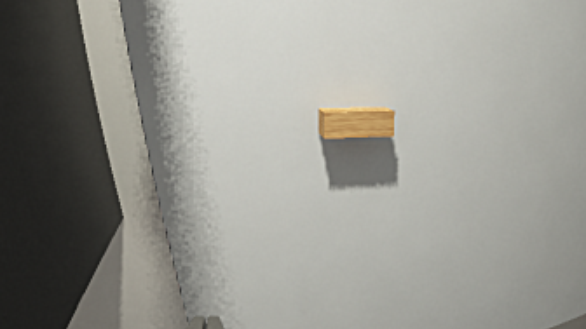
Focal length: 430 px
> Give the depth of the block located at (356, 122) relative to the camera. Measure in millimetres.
406 millimetres, roughly.
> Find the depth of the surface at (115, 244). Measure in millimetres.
The camera is 1283 millimetres from the surface at (115, 244).
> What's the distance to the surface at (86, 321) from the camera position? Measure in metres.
Close to 1.343 metres.
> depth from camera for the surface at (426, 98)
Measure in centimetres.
The surface at (426, 98) sits about 43.8 centimetres away.
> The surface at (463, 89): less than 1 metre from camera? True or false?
true
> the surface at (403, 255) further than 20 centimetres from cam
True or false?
true
